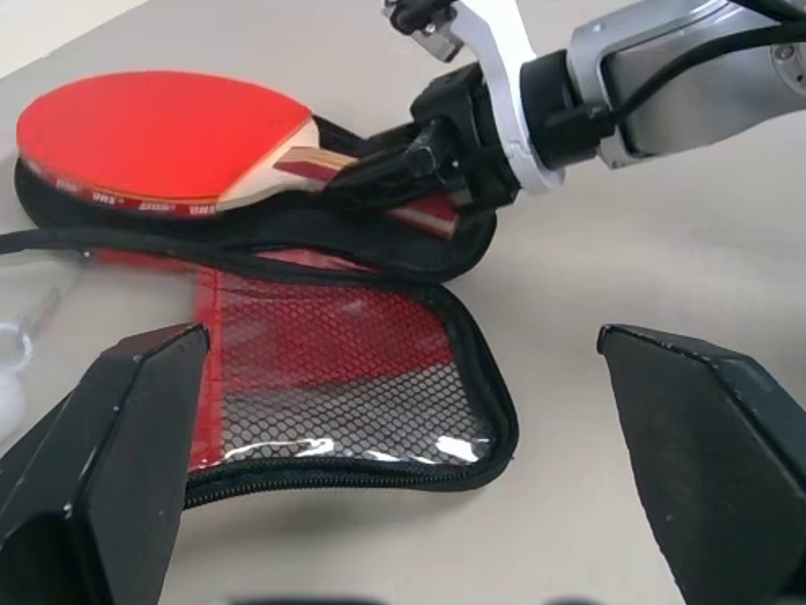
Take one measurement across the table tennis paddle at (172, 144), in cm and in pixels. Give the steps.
True size ≈ 16.3 cm
Opposite edges: (18, 144), (317, 144)
Apparent size = 317 − 18 = 299 px
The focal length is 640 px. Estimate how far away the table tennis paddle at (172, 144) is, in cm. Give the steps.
Distance = focal length × true size ÷ apparent size = 640 × 16.3 ÷ 299 = 34.9 cm
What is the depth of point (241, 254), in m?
0.301
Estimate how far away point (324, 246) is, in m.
0.307
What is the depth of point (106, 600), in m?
0.063
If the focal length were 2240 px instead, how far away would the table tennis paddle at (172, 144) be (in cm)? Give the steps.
Distance = focal length × true size ÷ apparent size = 2240 × 16.3 ÷ 299 = 122.1 cm
